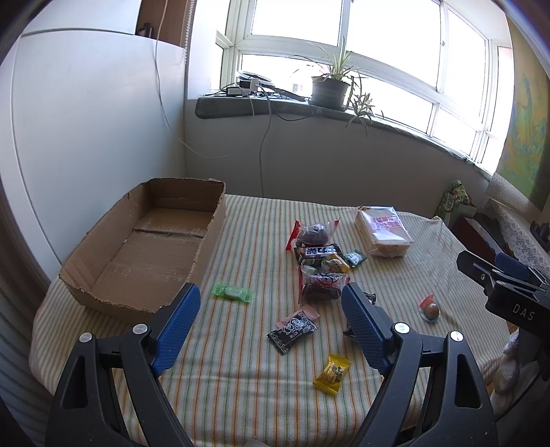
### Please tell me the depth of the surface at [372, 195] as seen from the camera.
Relative to the camera, the surface at [372, 195] sits at a depth of 79.9 cm.

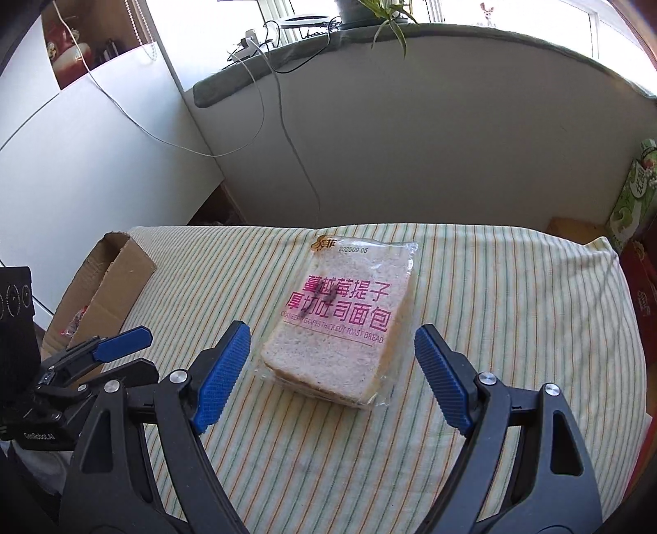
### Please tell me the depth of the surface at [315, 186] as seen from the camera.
Relative to the camera, the surface at [315, 186] sits at a depth of 63.4 cm.

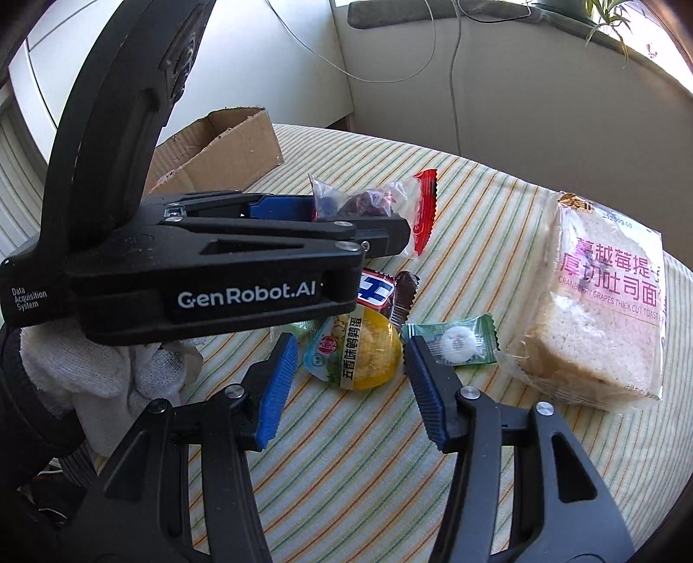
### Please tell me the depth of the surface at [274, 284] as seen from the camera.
Relative to the camera, the surface at [274, 284] sits at a depth of 6.0 cm.

